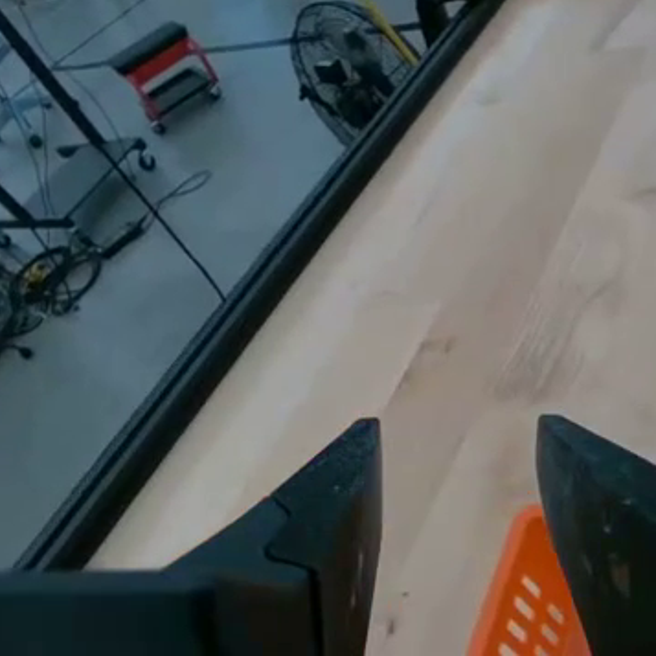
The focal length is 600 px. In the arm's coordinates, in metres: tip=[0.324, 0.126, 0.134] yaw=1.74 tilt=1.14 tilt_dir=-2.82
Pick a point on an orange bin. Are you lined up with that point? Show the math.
Orange bin: pixel (528, 622)
Where the gripper would land if lowered vertically: (540, 626)
Offset right in the image ≈ -0.004 m
Offset up in the image ≈ 0.003 m
Image right, in the arm's axes = (cos(yaw), sin(yaw)) = (cos(1.74), sin(1.74)) = (-0.168, 0.986)
Image up, in the arm's axes = (-sin(yaw), cos(yaw)) = (-0.986, -0.168)
Move = offset right × image right + offset up × image up = -0.004 × (-0.168, 0.986) + 0.003 × (-0.986, -0.168) = (-0.002, -0.004) m
New position = tip + move = (0.324, 0.126) + (-0.002, -0.004) = (0.322, 0.122) m
Distance to move = √((-0.002)² + (-0.004)²) = 0.004 m
Lined up (within 0.02 m)? 0.004 < 0.02, so yes
